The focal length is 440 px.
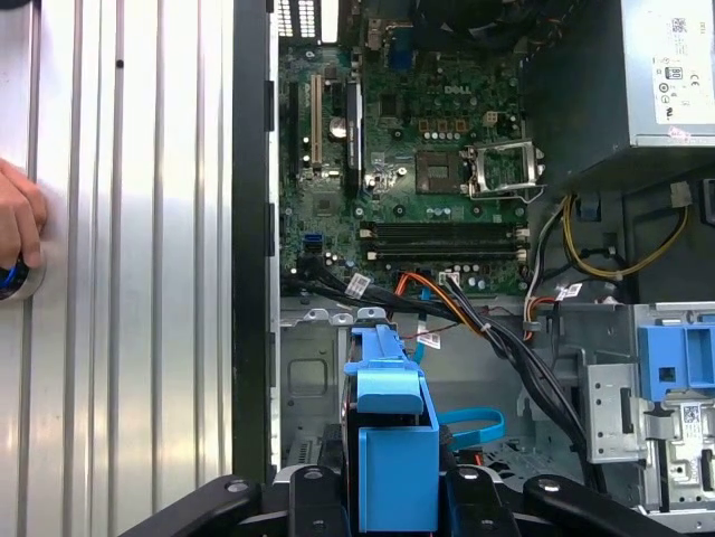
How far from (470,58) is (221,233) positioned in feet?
1.00

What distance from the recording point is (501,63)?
444 millimetres

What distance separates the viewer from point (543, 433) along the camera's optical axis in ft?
1.35

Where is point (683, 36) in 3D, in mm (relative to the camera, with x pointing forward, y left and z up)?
(302, -226, 164)

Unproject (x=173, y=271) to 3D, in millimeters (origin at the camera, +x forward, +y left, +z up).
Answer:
(426, 176, 3)

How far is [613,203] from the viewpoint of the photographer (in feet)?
1.48

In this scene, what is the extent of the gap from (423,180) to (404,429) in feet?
1.12

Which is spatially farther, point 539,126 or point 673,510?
point 539,126

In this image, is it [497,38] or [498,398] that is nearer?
[497,38]

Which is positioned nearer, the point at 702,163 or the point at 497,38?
the point at 702,163

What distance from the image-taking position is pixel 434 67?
440 mm

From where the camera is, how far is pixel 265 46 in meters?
0.27

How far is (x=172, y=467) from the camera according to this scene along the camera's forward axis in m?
0.41

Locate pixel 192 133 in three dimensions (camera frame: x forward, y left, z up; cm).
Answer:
(43.8, 16.2, 14.0)

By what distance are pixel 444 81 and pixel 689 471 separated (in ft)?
1.24

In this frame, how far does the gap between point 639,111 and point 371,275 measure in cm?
24.2

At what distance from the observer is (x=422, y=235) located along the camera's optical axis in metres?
0.42

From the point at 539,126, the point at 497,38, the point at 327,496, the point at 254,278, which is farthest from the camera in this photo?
the point at 539,126

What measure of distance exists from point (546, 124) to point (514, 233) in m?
0.10

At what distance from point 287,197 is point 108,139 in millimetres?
189

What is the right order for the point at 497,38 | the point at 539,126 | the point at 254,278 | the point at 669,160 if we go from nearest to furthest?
the point at 254,278 → the point at 669,160 → the point at 497,38 → the point at 539,126

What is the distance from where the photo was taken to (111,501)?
1.332 ft

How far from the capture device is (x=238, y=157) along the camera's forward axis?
0.858ft
